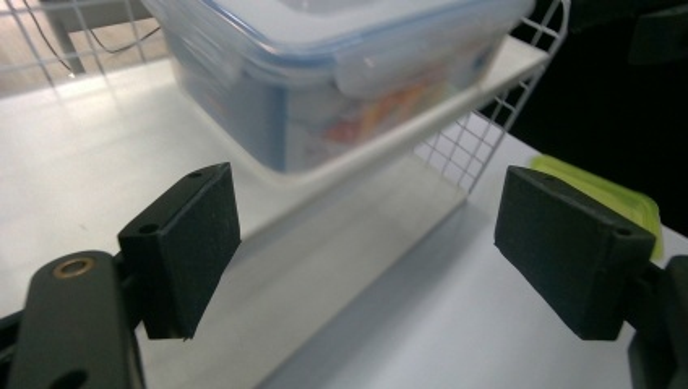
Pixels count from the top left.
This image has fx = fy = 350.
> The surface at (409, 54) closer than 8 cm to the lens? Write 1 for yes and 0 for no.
0
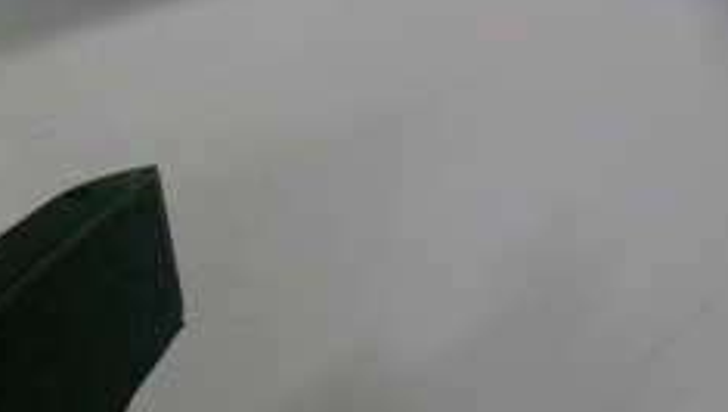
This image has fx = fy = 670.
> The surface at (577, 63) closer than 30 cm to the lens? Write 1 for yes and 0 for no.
1
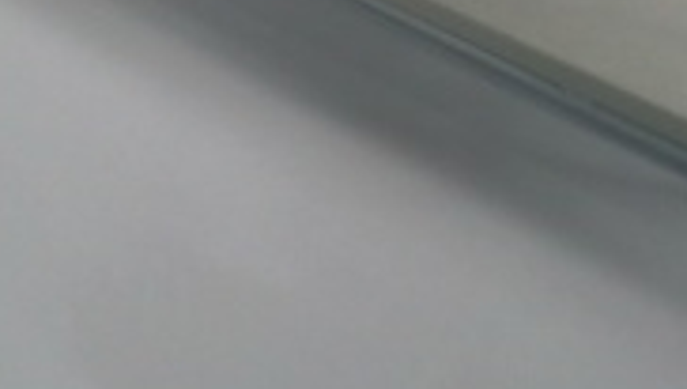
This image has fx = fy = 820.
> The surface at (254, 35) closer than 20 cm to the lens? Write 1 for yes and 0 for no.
0
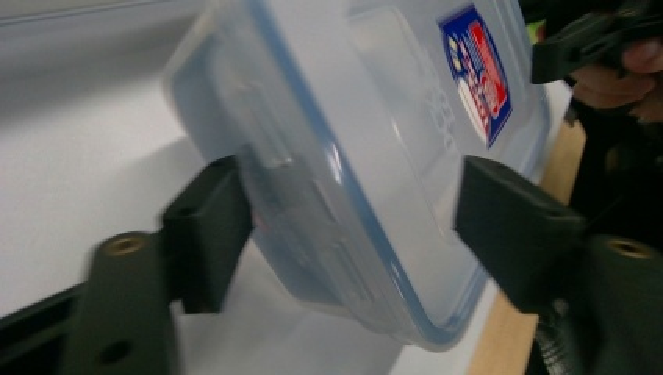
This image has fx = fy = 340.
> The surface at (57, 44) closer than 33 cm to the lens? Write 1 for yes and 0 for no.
1
